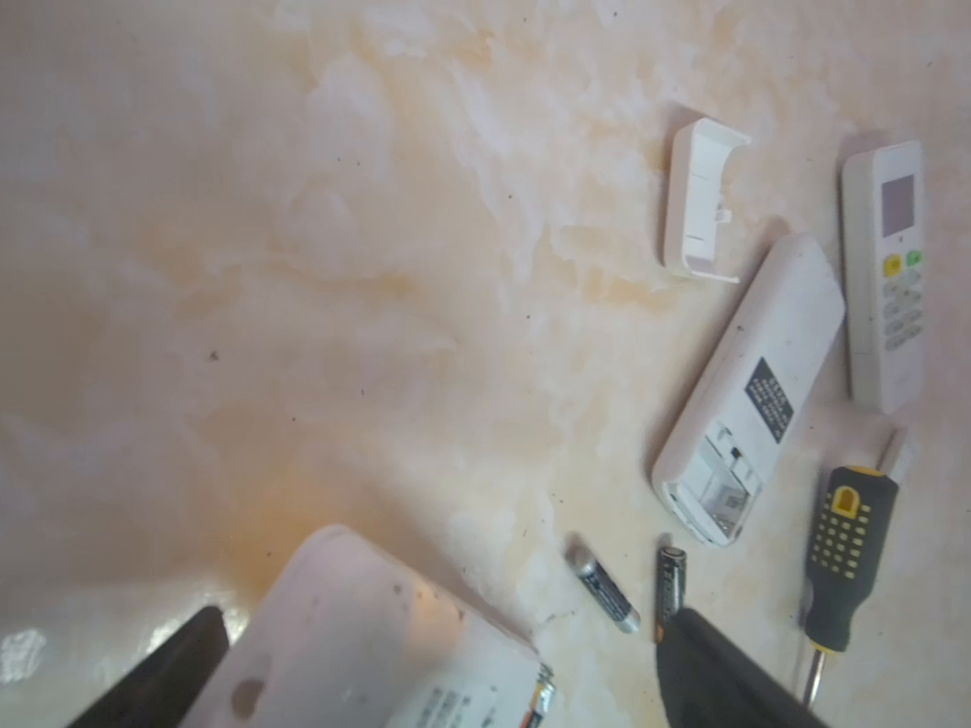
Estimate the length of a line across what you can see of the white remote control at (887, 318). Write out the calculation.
Physical size ≈ 13.0 cm
Opposite edges: (882, 148), (890, 413)
Apparent size = √((890 - 882)² + (413 - 148)²) = 265 px
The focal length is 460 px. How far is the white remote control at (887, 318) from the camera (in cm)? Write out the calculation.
Distance from the camera = focal length × physical size / apparent size = 460 × 13.0 / 265 = 22.6 cm
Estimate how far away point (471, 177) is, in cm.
14.3
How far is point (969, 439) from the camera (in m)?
0.355
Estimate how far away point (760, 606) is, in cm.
23.8
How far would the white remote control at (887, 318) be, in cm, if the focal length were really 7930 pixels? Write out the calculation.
Distance from the camera = focal length × physical size / apparent size = 7930 × 13.0 / 265 = 389.0 cm
